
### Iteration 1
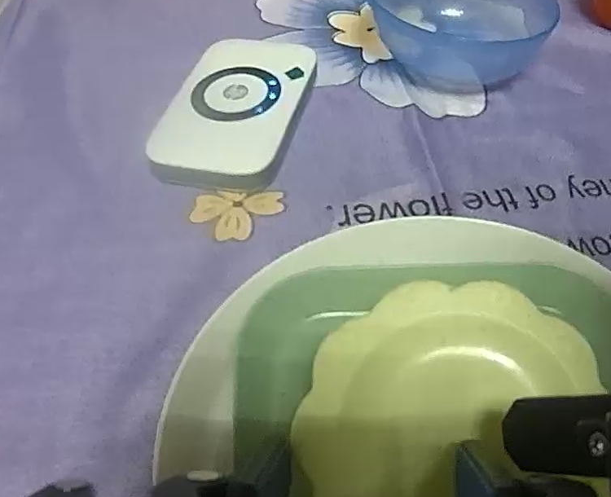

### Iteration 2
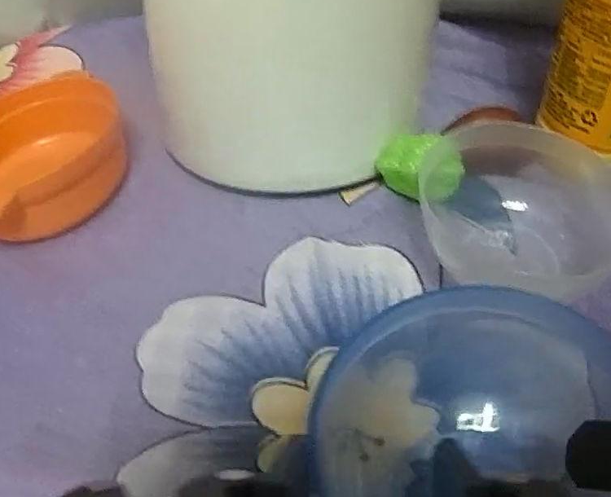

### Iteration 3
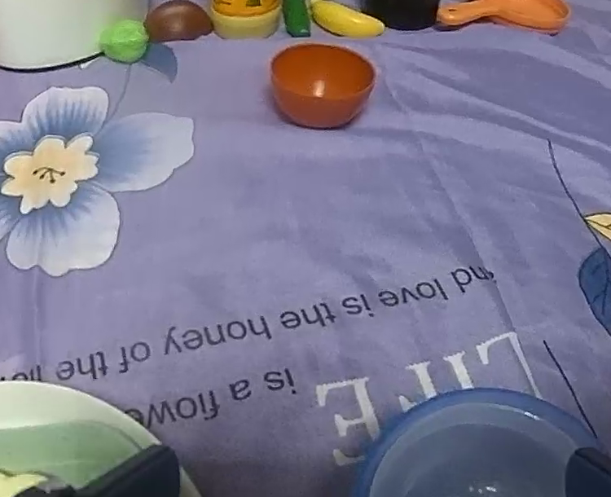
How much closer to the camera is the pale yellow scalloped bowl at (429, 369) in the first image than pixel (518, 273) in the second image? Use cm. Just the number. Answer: 7.9
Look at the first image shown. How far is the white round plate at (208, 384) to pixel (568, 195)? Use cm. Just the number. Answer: 18.1
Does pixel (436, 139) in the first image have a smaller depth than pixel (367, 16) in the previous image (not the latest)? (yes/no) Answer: No.
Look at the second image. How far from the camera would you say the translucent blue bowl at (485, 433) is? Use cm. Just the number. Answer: 16.6
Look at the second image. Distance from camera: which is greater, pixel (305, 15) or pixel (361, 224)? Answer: pixel (361, 224)
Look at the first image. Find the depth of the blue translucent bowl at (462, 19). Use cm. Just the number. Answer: 35.6
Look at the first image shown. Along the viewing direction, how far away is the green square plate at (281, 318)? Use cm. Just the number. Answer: 20.9
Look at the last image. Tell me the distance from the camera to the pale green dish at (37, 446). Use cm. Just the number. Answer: 22.3
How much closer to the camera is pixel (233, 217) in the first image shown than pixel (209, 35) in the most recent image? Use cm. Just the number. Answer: 20.2
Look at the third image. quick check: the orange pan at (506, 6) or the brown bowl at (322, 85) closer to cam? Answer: brown bowl
